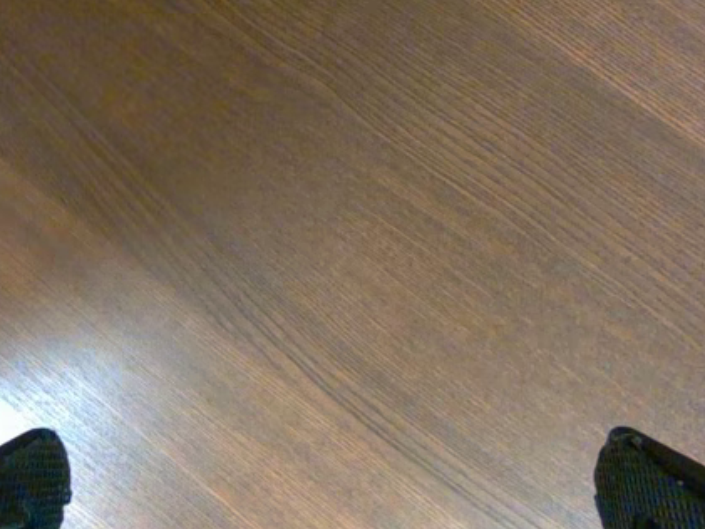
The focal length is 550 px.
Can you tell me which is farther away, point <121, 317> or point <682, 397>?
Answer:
Point <121, 317>
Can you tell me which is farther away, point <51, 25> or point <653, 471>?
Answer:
Point <51, 25>
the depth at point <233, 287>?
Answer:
About 15.0in
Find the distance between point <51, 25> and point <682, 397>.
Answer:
About 20.0in
